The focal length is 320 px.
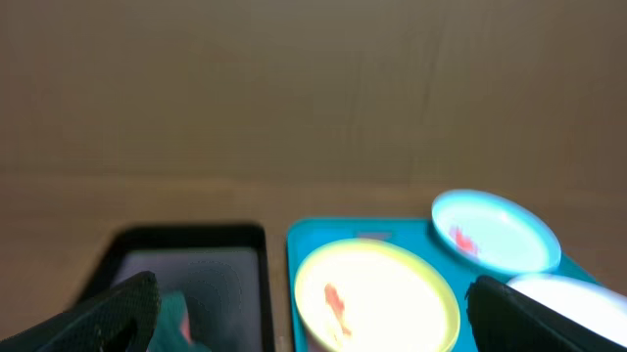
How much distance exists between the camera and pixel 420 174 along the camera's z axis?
0.69m

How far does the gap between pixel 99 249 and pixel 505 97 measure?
754mm

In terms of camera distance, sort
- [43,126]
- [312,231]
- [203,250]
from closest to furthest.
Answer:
1. [203,250]
2. [312,231]
3. [43,126]

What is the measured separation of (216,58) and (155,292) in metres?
0.53

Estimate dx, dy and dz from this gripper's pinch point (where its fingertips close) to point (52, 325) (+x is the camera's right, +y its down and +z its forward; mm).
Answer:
(-51, -4, -33)

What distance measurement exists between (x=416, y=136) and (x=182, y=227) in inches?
18.71

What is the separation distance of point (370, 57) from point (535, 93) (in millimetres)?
357

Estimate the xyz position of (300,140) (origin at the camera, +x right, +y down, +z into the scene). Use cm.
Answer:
(-2.8, -7.3, 63.0)

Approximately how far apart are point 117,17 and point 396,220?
563 millimetres

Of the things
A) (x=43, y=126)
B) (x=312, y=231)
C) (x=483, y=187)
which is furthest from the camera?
(x=483, y=187)

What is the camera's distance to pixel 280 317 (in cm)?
34.9

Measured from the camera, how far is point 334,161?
657 mm

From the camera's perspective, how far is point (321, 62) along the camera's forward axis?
574 mm

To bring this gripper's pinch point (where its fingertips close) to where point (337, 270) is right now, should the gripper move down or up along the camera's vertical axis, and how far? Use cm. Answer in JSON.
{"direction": "down", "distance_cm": 8.8}

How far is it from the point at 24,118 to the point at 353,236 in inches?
23.94

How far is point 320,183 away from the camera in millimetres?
652

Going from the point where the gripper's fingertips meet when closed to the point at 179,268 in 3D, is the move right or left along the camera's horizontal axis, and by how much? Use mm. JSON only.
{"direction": "left", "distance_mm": 169}

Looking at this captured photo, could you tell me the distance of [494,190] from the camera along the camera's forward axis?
2.281 ft

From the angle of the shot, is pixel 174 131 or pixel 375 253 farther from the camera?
pixel 174 131

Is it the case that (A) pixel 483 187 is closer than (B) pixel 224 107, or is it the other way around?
(B) pixel 224 107

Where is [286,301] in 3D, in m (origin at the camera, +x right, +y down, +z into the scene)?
(-0.033, 0.145, 0.370)

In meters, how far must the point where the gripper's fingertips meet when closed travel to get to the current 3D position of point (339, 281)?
0.32

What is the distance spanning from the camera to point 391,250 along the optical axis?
437 millimetres

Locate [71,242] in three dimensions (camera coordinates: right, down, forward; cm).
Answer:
(-33.2, 8.8, 42.8)

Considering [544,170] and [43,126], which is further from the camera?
[544,170]

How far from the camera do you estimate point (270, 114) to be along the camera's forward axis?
0.60 metres

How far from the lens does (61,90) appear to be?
54.5 centimetres
